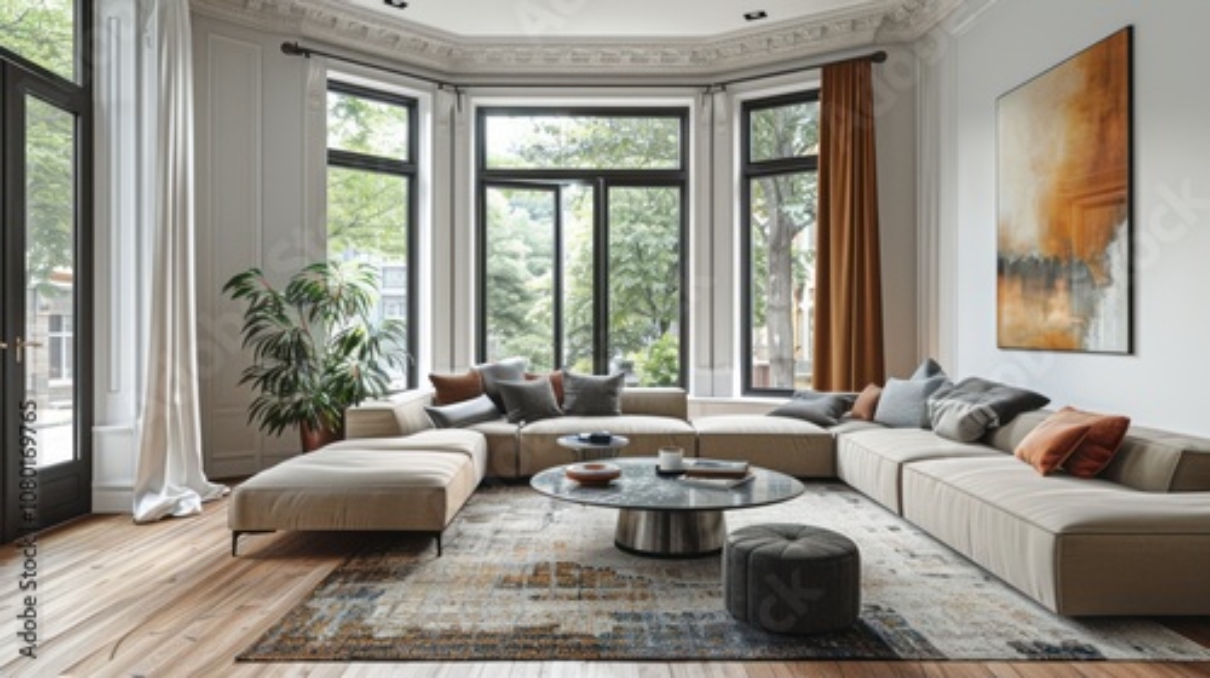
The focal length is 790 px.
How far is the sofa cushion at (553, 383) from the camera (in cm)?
607.8
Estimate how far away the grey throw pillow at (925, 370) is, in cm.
544.3
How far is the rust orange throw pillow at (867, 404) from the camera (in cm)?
570.9
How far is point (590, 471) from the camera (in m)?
3.709
